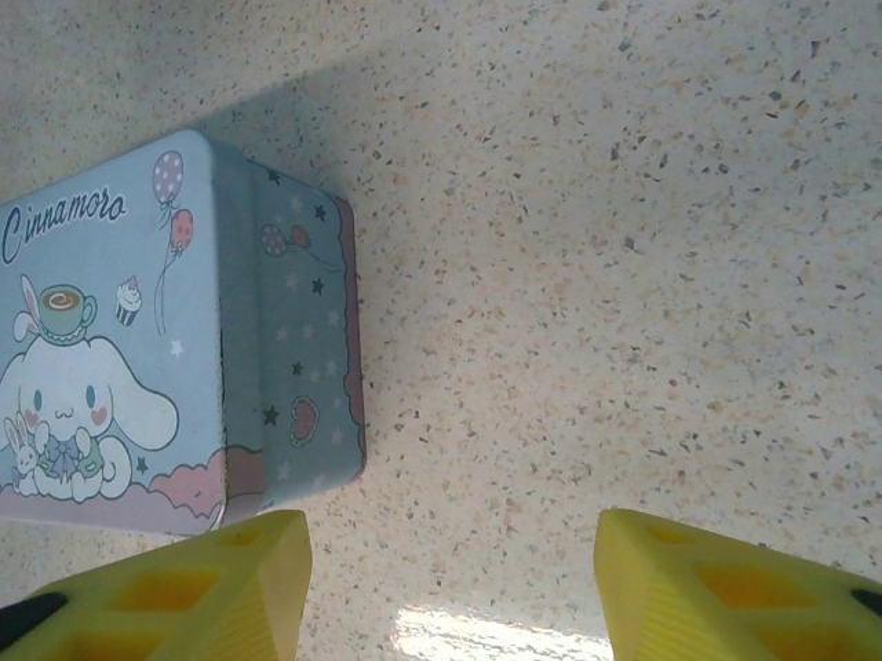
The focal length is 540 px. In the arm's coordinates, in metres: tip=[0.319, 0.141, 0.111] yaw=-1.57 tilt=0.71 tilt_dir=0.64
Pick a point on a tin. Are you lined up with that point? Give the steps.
Tin: at (166, 344)
Where the gripper would land if lowered straight down: (586, 461)
Offset right in the image ≈ -0.114 m
Offset up in the image ≈ 0.039 m
Image right, in the arm's axes = (cos(yaw), sin(yaw)) = (cos(-1.57), sin(-1.57)) = (0.001, -1.000)
Image up, in the arm's axes = (-sin(yaw), cos(yaw)) = (1.000, 0.001)
Move = offset right * image right + offset up * image up = -0.114 * (0.001, -1.000) + 0.039 * (1.000, 0.001) = (0.039, 0.114) m
Goal = tip + move = (0.319, 0.141) + (0.039, 0.114) = (0.358, 0.255) m
Distance to move = sqrt(0.039^2 + 0.114^2) = 0.120 m
Lined up (within 0.02 m)? 0.120 >= 0.02, so no
